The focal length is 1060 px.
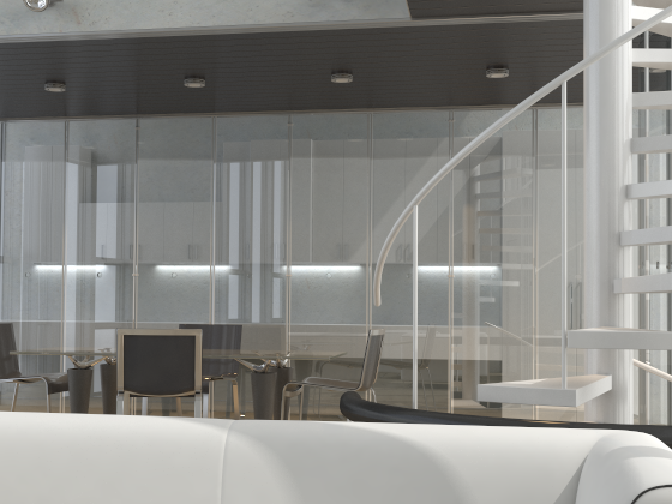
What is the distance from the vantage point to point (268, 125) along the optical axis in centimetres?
893

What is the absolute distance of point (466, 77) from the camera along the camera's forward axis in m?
7.58

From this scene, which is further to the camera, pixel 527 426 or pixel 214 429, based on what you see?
pixel 527 426

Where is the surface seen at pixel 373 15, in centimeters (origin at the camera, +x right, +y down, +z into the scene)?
(21, -134, 606)

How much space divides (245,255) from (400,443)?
5.85 meters

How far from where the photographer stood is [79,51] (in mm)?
6759

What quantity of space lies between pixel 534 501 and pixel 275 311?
587 cm

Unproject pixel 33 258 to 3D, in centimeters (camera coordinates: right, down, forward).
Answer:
(-265, 6, 918)

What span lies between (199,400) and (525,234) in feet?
10.5

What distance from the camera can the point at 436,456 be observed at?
314cm

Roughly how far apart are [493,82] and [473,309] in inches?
74.4

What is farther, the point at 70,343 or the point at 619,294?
the point at 70,343

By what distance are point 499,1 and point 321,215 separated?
3.44 metres

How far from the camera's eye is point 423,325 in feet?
28.4

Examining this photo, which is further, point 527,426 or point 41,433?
point 527,426

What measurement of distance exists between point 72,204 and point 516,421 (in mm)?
6341

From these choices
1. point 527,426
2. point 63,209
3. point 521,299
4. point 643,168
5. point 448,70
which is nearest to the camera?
point 527,426

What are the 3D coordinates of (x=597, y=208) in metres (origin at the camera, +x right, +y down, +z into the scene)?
(1.10, -0.18, 4.56)

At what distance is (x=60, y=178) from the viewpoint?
9.21 metres

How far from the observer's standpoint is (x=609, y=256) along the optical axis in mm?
4534

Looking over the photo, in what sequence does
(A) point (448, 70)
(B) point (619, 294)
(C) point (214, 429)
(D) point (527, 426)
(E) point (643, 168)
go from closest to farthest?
(C) point (214, 429) → (D) point (527, 426) → (B) point (619, 294) → (E) point (643, 168) → (A) point (448, 70)

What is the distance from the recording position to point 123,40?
649 centimetres

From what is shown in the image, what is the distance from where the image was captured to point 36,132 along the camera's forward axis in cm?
924
